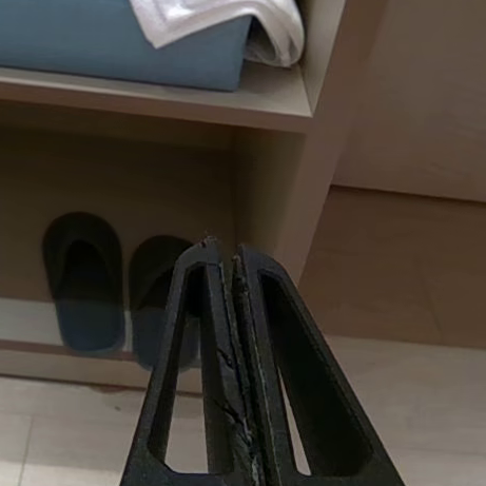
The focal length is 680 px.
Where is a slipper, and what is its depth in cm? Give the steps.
Location: (81, 246)
Edges: (50, 285), (121, 282)
Size in pixels = sqrt((121 - 50)**2 + (285 - 282)**2) = 71 px
Real size ~ 9.7 cm
Distance from the camera = focal length * real size / size in pixels = 680 * 9.7 / 71 = 92.9 cm
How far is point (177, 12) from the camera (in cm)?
58.4
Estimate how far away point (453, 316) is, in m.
1.085
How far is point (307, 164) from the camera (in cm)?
67.2
